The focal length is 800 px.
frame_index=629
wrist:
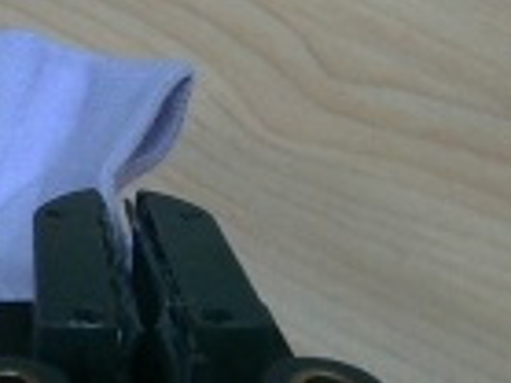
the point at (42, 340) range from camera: 74 millimeters.
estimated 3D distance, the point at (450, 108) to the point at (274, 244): 62 millimeters.
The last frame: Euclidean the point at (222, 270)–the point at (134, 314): 11 millimeters.
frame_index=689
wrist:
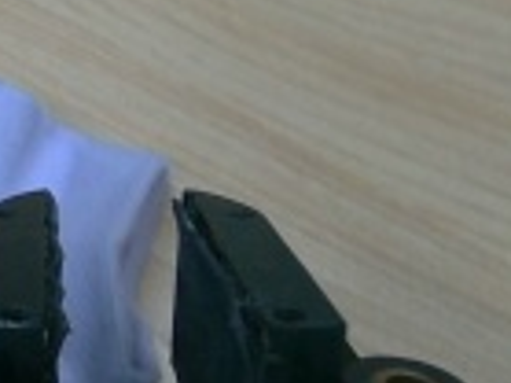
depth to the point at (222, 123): 172 millimeters.
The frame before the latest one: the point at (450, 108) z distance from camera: 227 millimeters.
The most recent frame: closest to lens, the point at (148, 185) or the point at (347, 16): The point at (148, 185).
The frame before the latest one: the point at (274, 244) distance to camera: 201 millimeters.
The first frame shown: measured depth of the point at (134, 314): 89 millimeters.
